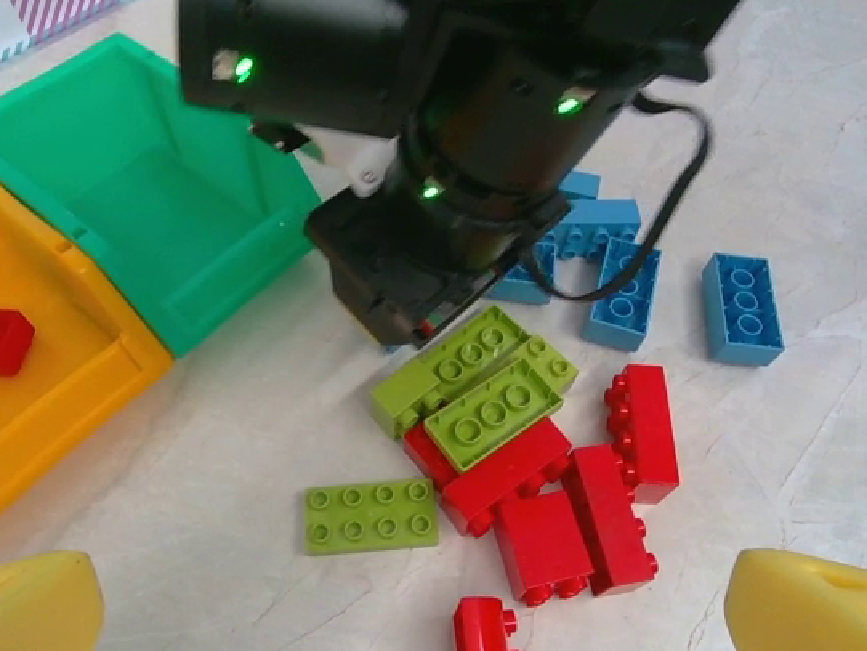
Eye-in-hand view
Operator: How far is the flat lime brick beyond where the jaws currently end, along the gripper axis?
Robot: 17.1 centimetres from the fingertips.
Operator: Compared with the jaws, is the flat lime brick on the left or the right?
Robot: Left, that's it.
